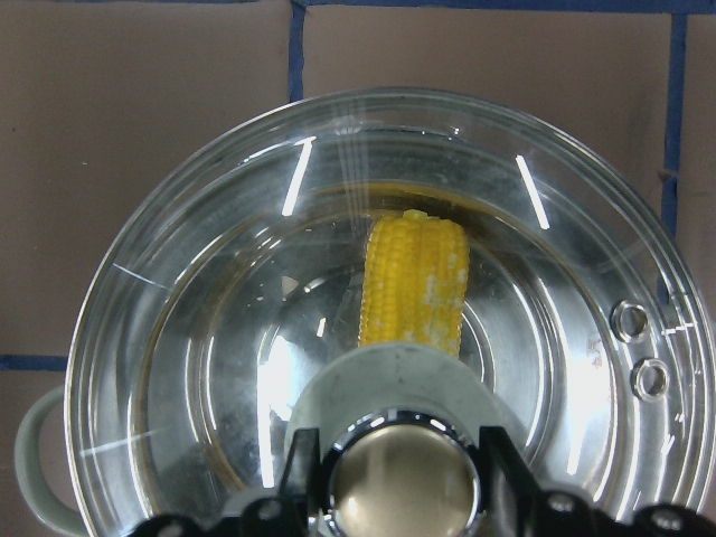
**Question:** What's the camera depth reading for the surface at 688,437 (centimeters)? Answer in JSON.
**Answer:** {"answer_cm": 20.3}

**Question:** Between the corn at 414,280 and the surface at 328,45, how far is it (centimeters)? Answer in JSON.
**Answer:** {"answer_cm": 17.6}

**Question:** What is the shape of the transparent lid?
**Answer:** Round

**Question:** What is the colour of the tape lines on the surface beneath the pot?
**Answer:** Blue

**Question:** How far does the corn at 414,280 lie from the point of view of this shot (centimeters)? Answer in JSON.
**Answer:** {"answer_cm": 23.9}

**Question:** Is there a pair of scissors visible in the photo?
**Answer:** No, there is no pair of scissors visible in the photo.

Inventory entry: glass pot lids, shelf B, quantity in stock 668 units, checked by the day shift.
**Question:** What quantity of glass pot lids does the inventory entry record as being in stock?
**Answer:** 668 units

